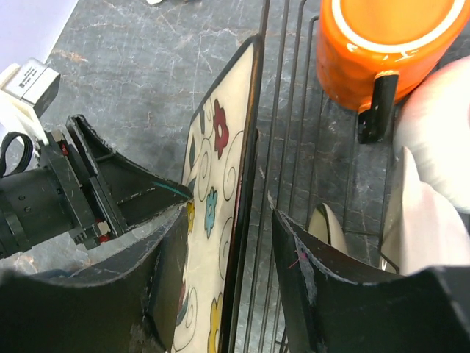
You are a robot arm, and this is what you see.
Query: So in this shot, is the square flower-patterned plate at x=221, y=148 right or left of the cream brown-rimmed plate at x=424, y=232?
(1) right
(2) left
Result: 2
Query: Look at the cream brown-rimmed plate at x=424, y=232. Is the dish rack at x=317, y=163 closer to the camera than that, or farther?
(1) farther
(2) closer
Result: 1
Query: Seen in the photo, is the dish rack at x=317, y=163 positioned left or right of the square flower-patterned plate at x=221, y=148?
(1) left
(2) right
Result: 2
Query: Gripper fingertips to the orange mug at x=379, y=47, straight line: at most 20 cm?
(1) Yes
(2) No
Result: 1
Query: Using the dish rack at x=317, y=163 as the origin, is the cream brown-rimmed plate at x=424, y=232 up or down along the image's vertical axis?
(1) down
(2) up
Result: 1
Query: Is the cream brown-rimmed plate at x=424, y=232 closer to the camera or farther from it than the square flower-patterned plate at x=221, y=148?
(1) closer
(2) farther
Result: 1
Query: Does the orange mug at x=379, y=47 need to move down or up in the image so that it reaches the square flower-patterned plate at x=221, y=148?
(1) up
(2) down
Result: 2
